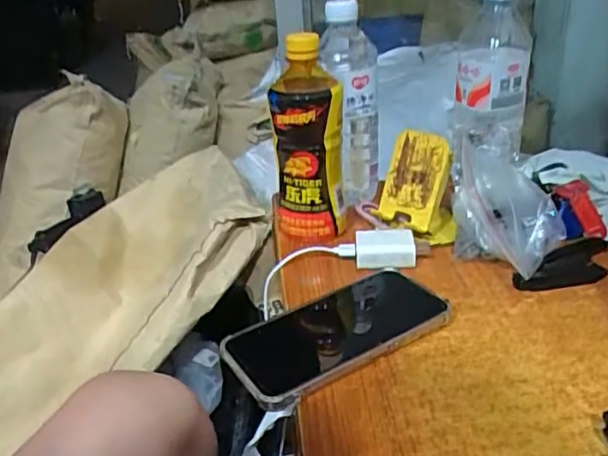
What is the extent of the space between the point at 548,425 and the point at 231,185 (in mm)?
508

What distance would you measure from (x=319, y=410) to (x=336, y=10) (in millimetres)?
351

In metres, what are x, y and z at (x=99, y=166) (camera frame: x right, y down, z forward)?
(-0.520, -0.156, 1.492)

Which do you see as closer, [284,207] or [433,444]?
[433,444]

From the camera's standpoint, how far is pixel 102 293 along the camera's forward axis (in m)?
0.781

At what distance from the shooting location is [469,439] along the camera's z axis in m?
0.355

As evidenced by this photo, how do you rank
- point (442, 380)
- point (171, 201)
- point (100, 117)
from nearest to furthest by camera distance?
point (442, 380) < point (171, 201) < point (100, 117)

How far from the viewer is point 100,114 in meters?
1.299

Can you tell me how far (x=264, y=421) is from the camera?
0.639 metres

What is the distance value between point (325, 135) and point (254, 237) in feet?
0.800

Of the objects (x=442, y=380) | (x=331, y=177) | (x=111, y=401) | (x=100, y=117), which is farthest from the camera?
(x=100, y=117)

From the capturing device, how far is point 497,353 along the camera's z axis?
1.379 feet

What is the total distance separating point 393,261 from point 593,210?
0.202 metres

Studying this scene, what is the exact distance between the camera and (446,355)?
1.396ft

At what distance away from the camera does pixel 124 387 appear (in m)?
0.356

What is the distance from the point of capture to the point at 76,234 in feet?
2.624

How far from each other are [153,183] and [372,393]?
0.539 metres

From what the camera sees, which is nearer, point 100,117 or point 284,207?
point 284,207

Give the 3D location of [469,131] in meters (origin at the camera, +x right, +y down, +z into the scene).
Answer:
(0.172, -0.100, 0.610)

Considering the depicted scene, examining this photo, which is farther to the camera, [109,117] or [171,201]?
[109,117]

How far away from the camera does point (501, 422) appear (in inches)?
14.40

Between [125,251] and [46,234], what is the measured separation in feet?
1.776

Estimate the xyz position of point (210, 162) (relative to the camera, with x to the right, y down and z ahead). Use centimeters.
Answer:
(-13.6, -9.5, 85.1)
